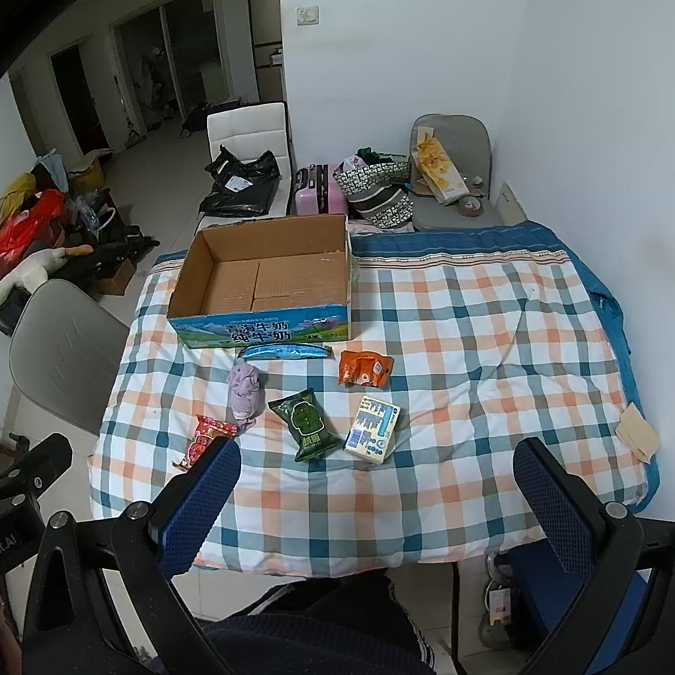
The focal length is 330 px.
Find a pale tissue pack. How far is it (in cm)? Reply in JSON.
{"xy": [373, 428], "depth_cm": 48.4}
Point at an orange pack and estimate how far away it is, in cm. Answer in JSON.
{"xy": [366, 367], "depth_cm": 54.6}
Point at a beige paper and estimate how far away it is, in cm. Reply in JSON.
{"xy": [638, 434], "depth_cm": 50.4}
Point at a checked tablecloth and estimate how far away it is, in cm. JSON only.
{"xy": [486, 346], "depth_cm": 60.6}
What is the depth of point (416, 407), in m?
0.543
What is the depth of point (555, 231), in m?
0.927
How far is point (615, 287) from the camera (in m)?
0.657
